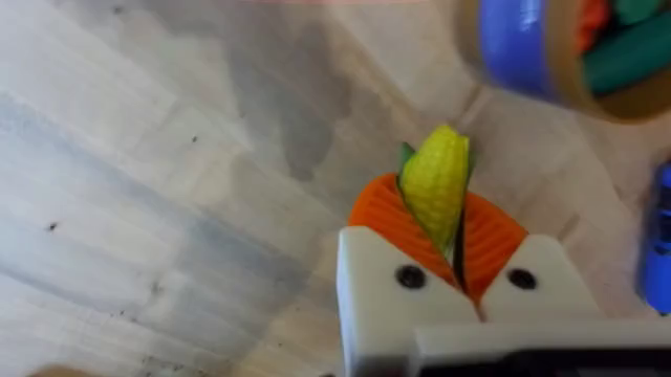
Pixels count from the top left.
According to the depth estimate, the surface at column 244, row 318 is 27.9 cm from the camera.
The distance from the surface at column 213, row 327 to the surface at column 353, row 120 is 17.7 cm.
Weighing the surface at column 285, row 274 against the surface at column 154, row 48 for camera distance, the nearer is the surface at column 154, row 48.
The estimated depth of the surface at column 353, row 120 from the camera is 26.5 cm.
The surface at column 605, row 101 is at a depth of 24.8 cm.
